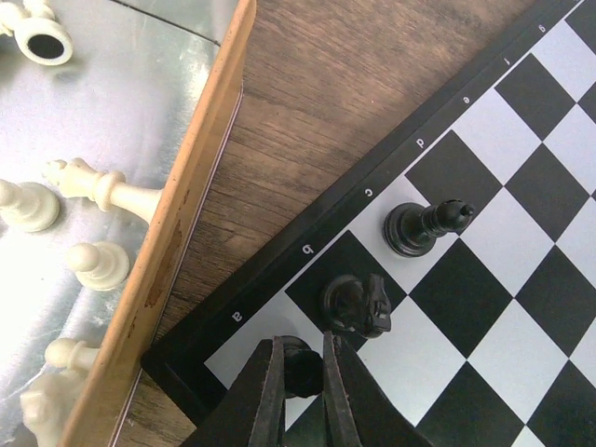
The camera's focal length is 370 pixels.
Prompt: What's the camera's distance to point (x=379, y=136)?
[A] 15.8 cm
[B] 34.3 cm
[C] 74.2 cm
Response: A

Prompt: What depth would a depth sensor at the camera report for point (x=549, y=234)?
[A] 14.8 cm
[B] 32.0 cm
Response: A

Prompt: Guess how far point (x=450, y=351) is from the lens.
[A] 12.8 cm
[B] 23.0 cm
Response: A

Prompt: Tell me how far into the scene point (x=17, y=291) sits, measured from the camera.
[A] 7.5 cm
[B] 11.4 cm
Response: B

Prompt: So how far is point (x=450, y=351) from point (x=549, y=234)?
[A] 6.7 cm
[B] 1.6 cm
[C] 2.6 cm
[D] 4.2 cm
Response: A

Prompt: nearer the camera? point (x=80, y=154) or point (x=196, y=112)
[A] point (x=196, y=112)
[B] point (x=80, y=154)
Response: A

